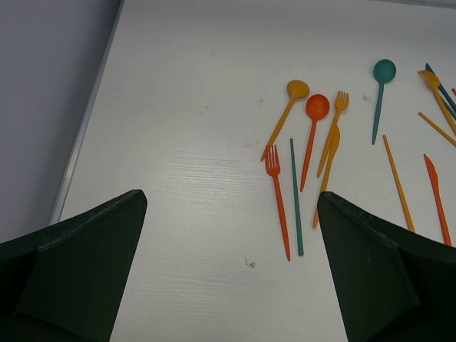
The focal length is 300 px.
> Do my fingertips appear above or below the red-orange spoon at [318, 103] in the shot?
below
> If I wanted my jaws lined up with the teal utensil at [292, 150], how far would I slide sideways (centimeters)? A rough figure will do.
9 centimeters right
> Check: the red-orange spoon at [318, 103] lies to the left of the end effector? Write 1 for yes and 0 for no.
0
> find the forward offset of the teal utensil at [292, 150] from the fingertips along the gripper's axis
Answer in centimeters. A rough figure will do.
25 centimeters
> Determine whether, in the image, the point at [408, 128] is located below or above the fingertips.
above
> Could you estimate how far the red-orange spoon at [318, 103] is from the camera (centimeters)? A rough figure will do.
51 centimeters
